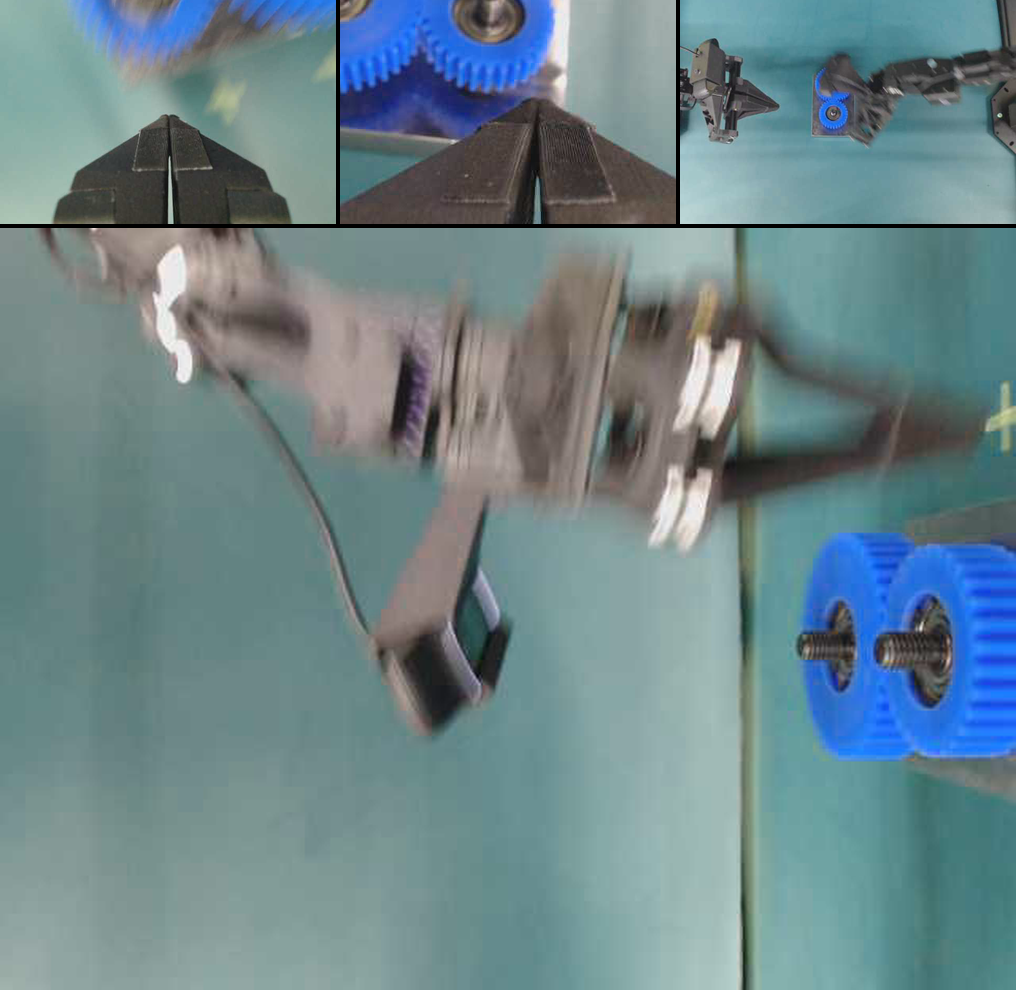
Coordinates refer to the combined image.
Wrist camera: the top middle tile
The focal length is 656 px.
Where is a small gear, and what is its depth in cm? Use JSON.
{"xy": [488, 24], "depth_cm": 29.6}
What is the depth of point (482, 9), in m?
0.291
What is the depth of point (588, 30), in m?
0.383
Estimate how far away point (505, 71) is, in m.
0.283
